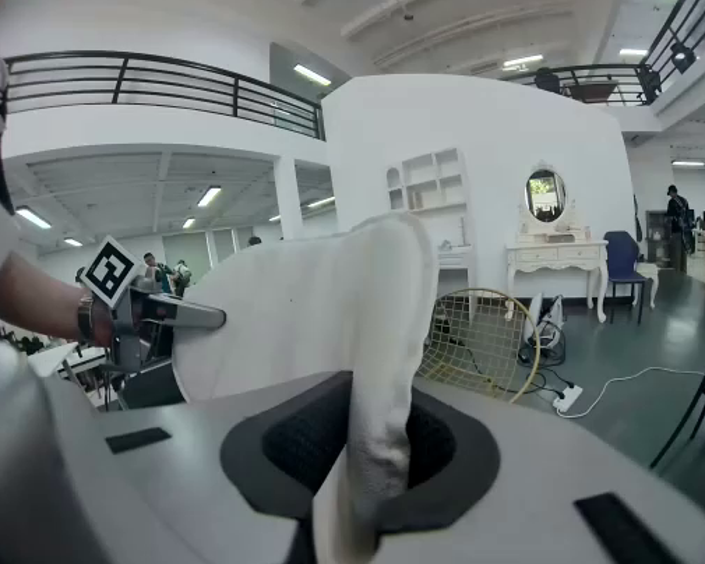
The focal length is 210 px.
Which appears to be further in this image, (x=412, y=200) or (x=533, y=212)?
(x=412, y=200)

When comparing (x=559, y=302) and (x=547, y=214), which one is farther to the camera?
(x=547, y=214)

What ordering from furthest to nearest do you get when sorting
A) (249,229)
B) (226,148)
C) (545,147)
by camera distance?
(249,229) > (226,148) > (545,147)

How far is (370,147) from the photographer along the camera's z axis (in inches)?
104.60

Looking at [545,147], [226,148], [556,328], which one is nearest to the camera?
[556,328]

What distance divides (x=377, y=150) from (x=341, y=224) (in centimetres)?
127.9

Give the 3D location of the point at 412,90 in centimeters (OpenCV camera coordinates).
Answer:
(73.3, -245.3, 205.6)

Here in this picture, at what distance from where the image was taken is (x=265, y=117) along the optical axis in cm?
260.1

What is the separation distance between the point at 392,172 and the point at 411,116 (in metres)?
0.784

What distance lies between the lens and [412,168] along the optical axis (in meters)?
2.329

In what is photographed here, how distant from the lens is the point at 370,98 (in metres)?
2.442

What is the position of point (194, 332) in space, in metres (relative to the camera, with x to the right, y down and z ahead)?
(-0.232, 0.077, 0.274)

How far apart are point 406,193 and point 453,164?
635mm

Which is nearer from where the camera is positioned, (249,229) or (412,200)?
(412,200)

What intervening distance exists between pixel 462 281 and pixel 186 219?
22.425 feet

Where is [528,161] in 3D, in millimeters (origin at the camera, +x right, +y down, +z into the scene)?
(1807, -1239, 1583)

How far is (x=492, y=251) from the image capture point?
2.083 m

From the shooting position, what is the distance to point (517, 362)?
1224 millimetres

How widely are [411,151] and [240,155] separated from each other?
2210mm

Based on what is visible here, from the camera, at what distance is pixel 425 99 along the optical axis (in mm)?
2009

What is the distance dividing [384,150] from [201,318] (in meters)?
2.987

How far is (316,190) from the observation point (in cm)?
556.9

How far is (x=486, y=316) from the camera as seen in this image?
6.478 feet
